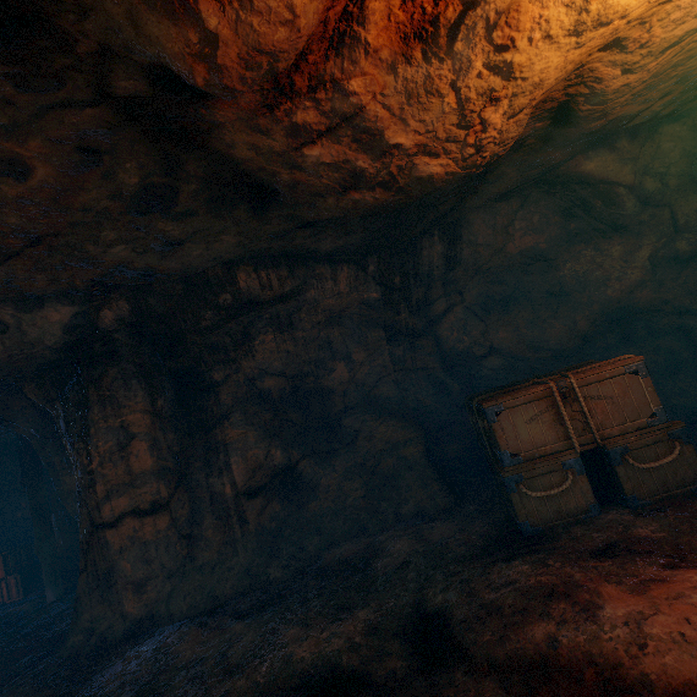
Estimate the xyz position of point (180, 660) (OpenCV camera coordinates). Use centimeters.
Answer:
(-194, 361, 464)

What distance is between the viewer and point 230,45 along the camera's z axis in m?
2.49

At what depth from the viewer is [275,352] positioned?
817 centimetres

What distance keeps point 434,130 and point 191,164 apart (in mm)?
2590

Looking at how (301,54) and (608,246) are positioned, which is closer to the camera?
(301,54)

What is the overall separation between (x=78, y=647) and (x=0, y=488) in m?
9.76

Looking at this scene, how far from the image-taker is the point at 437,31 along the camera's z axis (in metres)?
3.08

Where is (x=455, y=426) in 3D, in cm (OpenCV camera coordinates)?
(245, 177, 887)

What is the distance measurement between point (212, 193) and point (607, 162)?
6708mm

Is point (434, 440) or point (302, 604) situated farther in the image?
point (434, 440)

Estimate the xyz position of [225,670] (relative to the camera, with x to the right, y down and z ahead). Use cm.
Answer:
(-127, 334, 415)

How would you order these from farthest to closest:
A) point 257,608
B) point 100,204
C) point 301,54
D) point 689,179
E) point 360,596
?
point 689,179
point 257,608
point 360,596
point 100,204
point 301,54

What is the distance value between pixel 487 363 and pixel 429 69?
6.91 meters

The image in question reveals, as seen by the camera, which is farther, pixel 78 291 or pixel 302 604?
pixel 78 291

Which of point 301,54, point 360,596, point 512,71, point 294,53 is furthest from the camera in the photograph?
point 360,596

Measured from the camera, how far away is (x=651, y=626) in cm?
275

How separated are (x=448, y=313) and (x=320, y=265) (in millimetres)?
3322

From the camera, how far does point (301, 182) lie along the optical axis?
460 cm

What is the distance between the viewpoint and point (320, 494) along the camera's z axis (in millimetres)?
7637

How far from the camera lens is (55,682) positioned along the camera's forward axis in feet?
17.0

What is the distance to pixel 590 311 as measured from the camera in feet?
25.8

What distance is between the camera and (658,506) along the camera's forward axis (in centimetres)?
451

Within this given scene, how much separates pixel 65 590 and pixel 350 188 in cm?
1216
